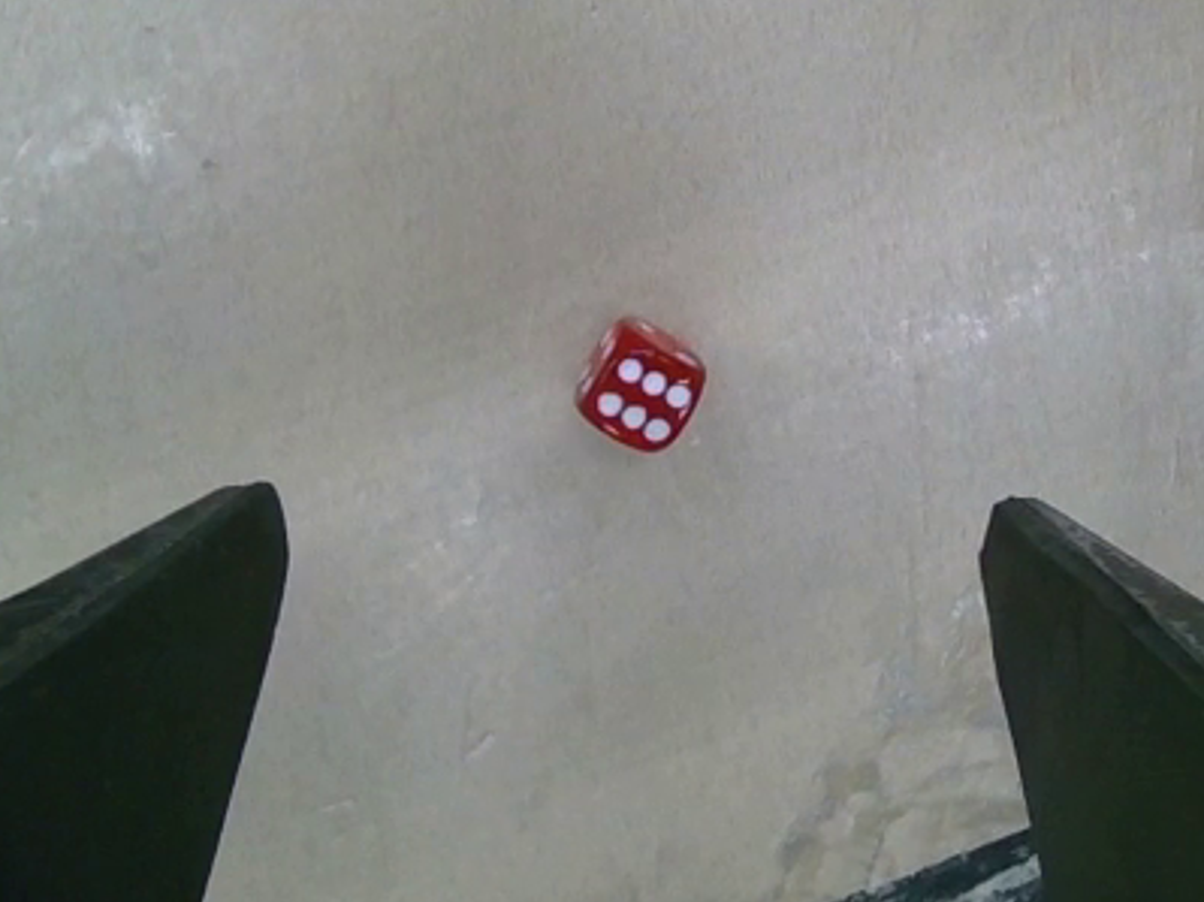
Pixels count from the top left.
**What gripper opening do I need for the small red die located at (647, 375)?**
I'd estimate 1.9 centimeters.

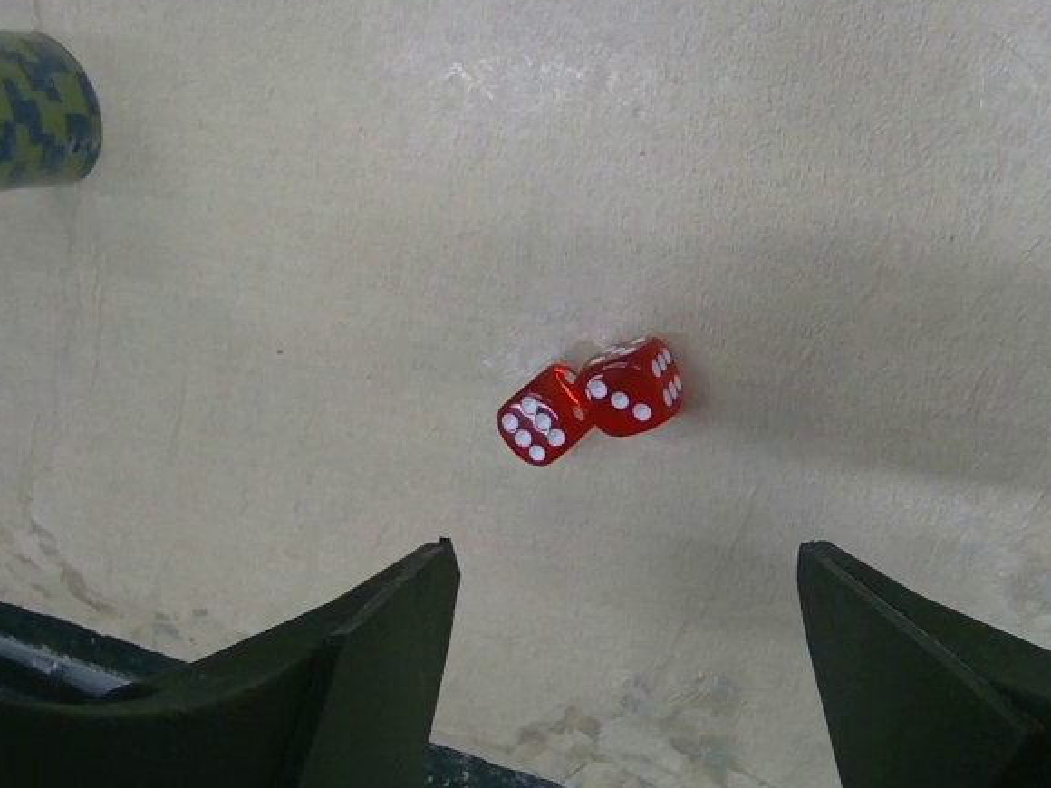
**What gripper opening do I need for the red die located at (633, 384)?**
I'd estimate 2.1 centimeters.

